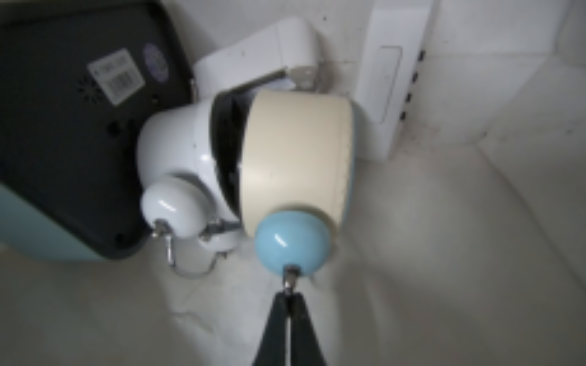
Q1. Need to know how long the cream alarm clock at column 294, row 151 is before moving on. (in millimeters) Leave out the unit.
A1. 80

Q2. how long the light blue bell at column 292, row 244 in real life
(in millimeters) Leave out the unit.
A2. 34

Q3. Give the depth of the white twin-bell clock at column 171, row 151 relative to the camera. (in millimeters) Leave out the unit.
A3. 109

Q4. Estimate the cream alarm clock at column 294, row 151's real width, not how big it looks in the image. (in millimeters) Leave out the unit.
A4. 52

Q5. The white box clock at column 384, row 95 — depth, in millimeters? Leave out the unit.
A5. 124

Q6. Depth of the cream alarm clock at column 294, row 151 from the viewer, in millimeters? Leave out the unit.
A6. 95

